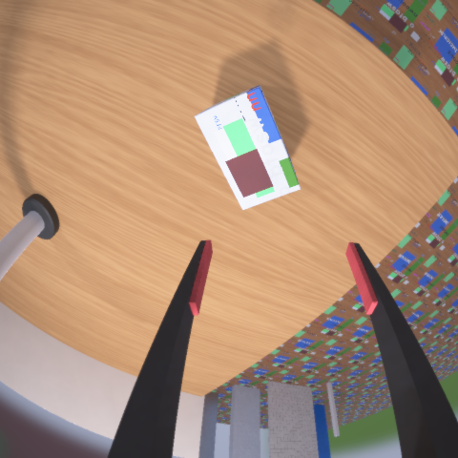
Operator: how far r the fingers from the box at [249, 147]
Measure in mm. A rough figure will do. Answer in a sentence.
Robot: The box at [249, 147] is located 120 millimetres from the end effector's fingertips.
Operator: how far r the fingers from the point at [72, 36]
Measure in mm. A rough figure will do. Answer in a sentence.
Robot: The point at [72, 36] is located 369 millimetres from the end effector's fingertips.
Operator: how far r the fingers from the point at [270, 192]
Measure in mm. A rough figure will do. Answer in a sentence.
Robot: The point at [270, 192] is located 121 millimetres from the end effector's fingertips.
